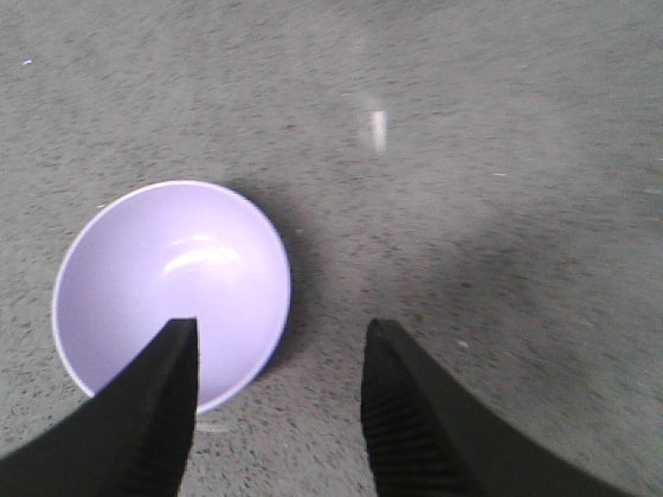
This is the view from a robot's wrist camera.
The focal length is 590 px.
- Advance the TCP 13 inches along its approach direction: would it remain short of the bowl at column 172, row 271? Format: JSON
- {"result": false}
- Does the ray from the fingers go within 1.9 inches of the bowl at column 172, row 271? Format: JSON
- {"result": false}
